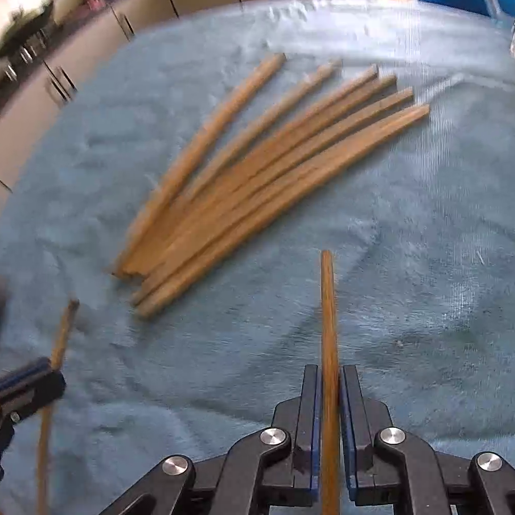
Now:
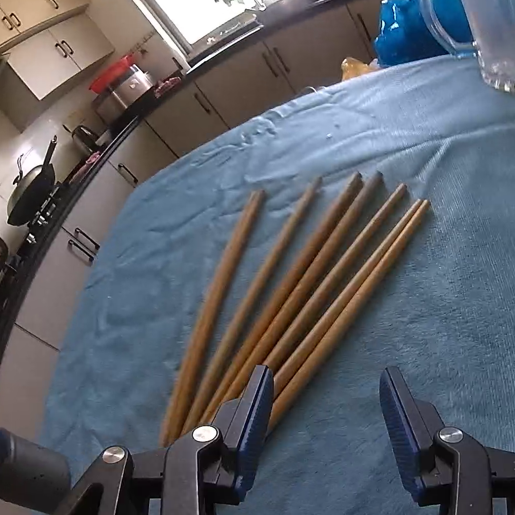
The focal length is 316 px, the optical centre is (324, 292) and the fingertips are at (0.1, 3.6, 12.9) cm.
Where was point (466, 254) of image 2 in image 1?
[448, 154]
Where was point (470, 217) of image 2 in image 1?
[459, 132]
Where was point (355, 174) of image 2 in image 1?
[374, 66]
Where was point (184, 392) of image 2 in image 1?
[158, 204]
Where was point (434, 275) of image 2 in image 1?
[417, 159]
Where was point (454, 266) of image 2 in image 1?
[435, 159]
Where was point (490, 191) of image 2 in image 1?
[482, 123]
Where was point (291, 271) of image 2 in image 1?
[291, 122]
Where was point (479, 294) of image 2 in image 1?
[450, 185]
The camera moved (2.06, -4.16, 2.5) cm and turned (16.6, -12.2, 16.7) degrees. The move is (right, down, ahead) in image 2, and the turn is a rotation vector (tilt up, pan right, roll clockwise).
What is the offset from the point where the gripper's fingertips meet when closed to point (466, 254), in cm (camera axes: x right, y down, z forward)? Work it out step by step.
Same point in image 1: (448, 154)
Lens distortion: too large to triangulate
Depth by eye ≈ 15.9 cm
Right of the camera ≈ 7.7 cm
Down from the camera ≈ -2.1 cm
Offset = (right, down, depth) - fingertips = (7.7, -2.1, 15.9) - (0.1, 3.6, 12.9) = (7.6, -5.7, 3.0) cm
Between the fingers? no
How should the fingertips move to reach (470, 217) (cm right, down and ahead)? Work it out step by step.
Same point in image 1: (459, 132)
Lens distortion: too large to triangulate
Depth by eye ≈ 17.0 cm
Right of the camera ≈ 8.7 cm
Down from the camera ≈ -4.4 cm
Offset = (right, down, depth) - fingertips = (8.7, -4.4, 17.0) - (0.1, 3.6, 12.9) = (8.6, -8.0, 4.1) cm
Between the fingers? no
